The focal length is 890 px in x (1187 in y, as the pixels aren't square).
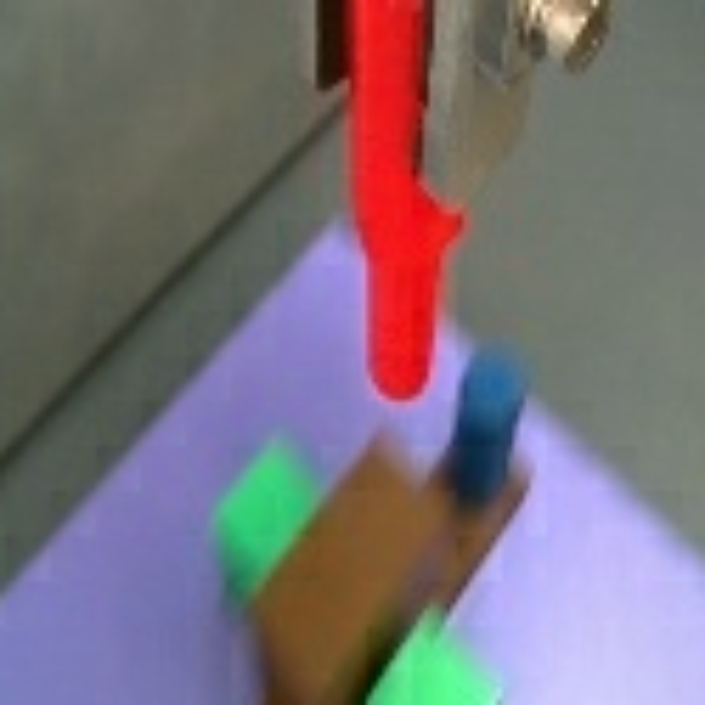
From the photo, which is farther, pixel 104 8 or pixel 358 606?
pixel 104 8

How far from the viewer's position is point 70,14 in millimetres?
433

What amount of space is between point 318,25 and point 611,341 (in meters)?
0.344

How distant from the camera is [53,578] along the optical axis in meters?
0.351

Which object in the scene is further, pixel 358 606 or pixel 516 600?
pixel 516 600

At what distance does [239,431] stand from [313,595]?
0.405 feet

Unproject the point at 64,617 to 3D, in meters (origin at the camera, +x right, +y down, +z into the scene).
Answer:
(-0.110, 0.076, 0.344)

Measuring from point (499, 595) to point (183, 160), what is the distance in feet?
0.799

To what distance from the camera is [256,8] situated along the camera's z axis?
490 mm

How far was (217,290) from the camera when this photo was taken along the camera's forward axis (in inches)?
18.74

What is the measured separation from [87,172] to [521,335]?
231 mm

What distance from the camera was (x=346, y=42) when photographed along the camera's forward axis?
5.87 inches

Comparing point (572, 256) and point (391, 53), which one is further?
point (572, 256)

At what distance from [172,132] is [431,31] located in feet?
1.167

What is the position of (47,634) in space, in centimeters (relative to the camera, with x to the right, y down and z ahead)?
(-11.6, 8.0, 34.1)

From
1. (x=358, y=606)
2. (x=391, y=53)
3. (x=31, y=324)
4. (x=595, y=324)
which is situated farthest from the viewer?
(x=595, y=324)

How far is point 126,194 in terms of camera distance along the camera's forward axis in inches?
17.94

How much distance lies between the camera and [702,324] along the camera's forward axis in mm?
462

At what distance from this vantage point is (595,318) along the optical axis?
0.464 m

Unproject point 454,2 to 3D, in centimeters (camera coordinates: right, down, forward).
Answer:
(1.4, -3.5, 11.7)

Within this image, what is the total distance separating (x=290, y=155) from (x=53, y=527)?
0.205m

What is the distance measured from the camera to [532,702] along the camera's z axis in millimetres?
328

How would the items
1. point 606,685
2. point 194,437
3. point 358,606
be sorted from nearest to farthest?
1. point 358,606
2. point 606,685
3. point 194,437
